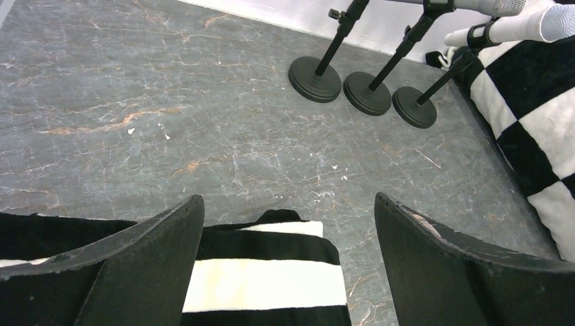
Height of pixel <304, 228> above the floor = 38 millimetres.
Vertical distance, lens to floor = 377 millimetres.
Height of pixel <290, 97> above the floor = 0 millimetres.
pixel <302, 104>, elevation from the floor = 0 millimetres.
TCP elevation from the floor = 247 millimetres.
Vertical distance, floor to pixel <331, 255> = 27 millimetres.
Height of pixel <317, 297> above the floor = 28 millimetres.
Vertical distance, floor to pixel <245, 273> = 36 millimetres.
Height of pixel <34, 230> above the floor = 41 millimetres.
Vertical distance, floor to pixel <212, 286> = 32 millimetres.
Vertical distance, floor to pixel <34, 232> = 41 millimetres.
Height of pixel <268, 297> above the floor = 33 millimetres.
